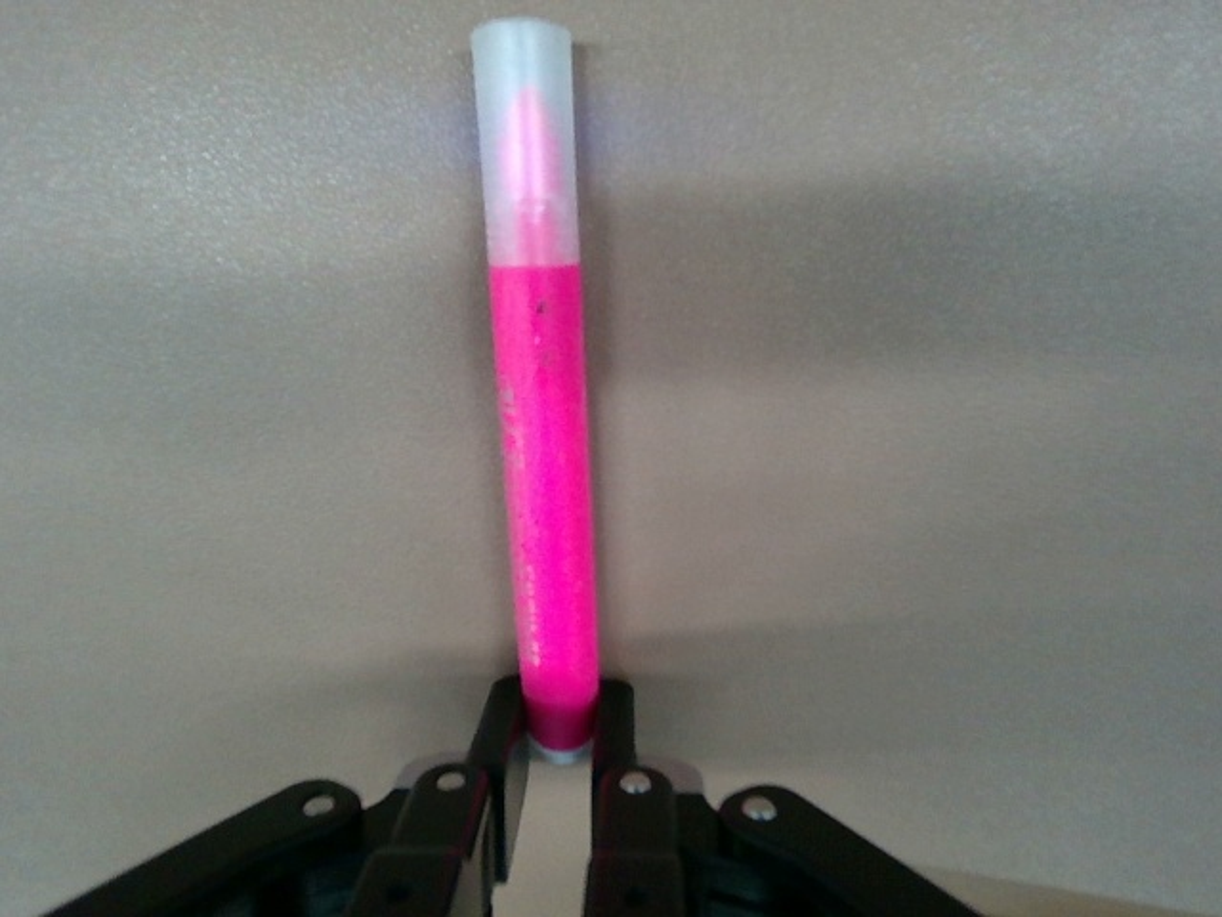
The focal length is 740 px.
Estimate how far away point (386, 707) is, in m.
0.16
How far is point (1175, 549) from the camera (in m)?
0.14
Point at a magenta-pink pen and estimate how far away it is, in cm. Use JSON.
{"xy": [524, 56], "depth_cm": 10.8}
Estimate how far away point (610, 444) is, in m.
0.14
